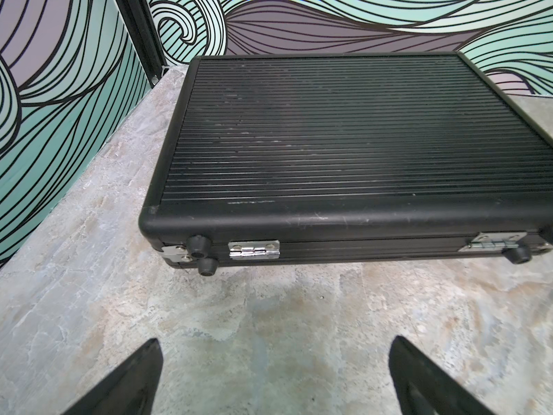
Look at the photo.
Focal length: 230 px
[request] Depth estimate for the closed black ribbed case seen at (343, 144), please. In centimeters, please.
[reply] About 17.9 centimeters.
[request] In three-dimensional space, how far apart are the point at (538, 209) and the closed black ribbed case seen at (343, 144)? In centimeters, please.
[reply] Around 12.5 centimeters, point to point.
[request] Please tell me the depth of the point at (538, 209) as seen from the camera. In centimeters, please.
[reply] 14.4 centimeters or so.
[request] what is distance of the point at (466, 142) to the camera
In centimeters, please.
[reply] Roughly 17.8 centimeters from the viewpoint.
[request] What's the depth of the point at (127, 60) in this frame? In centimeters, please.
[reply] 37.5 centimeters or so.
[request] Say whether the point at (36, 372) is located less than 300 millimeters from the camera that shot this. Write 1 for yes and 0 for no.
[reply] 1
